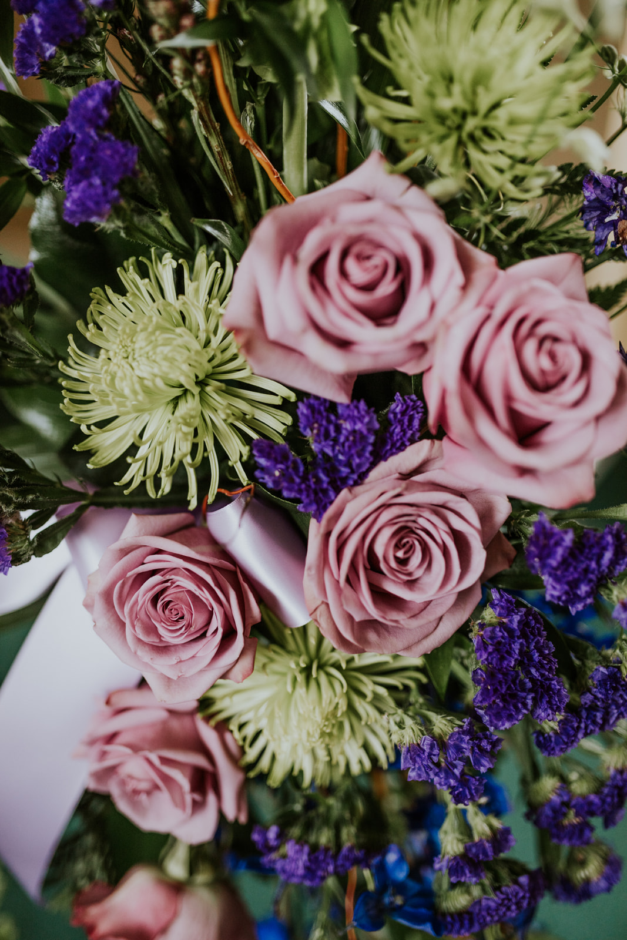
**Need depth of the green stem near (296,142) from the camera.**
9.7 inches

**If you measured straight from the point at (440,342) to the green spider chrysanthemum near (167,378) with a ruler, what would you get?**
3.8 inches

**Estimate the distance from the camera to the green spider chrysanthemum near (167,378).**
10.2 inches

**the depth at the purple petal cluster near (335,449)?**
9.2 inches

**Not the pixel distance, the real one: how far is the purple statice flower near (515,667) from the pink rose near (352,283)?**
5.4 inches

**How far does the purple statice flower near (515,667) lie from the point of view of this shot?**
10.1 inches

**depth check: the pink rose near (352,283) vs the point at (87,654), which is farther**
the point at (87,654)

